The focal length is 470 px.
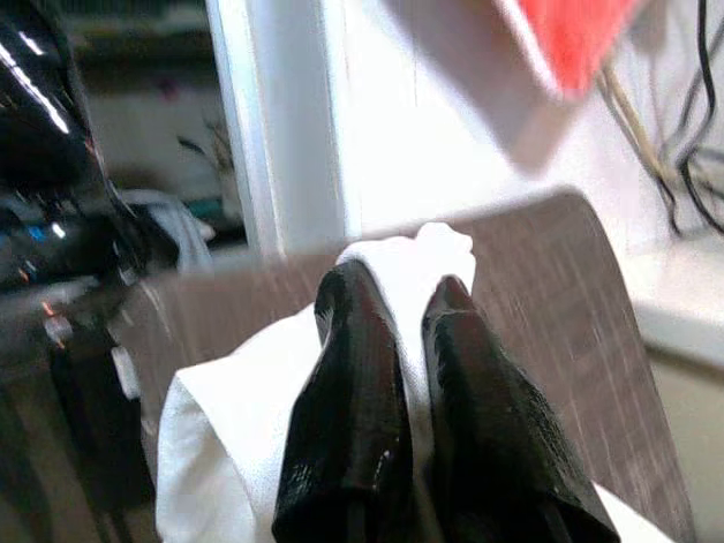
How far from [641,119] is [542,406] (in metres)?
0.498

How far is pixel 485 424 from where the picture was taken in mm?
58

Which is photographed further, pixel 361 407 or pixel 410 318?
pixel 410 318

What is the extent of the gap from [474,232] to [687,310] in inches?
8.51

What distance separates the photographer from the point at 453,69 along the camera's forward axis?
0.335 meters

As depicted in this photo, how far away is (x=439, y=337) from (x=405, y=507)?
0.080 feet

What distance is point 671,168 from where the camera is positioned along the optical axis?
490mm

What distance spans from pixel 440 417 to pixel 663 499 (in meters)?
0.402

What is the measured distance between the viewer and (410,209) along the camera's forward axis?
1.131ft

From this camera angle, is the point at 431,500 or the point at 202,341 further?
the point at 202,341

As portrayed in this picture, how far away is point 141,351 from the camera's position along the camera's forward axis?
218 mm

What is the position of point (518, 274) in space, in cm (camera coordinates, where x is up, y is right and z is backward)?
(-0.2, 11.1, -33.0)

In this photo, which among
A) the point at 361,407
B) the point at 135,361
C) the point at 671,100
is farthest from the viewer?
the point at 671,100

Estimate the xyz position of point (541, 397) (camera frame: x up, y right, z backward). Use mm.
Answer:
(-17, 25, -64)

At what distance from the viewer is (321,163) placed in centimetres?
34.2

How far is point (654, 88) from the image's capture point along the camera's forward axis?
457 millimetres

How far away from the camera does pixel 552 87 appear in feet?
1.065

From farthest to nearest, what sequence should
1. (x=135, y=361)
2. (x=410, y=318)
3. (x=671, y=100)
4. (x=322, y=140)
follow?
1. (x=671, y=100)
2. (x=322, y=140)
3. (x=135, y=361)
4. (x=410, y=318)

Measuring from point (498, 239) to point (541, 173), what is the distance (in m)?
0.107

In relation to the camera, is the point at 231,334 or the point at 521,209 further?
the point at 521,209

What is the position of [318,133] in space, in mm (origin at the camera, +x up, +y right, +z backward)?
(99, -31, -334)

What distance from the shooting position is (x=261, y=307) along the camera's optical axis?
0.241 meters
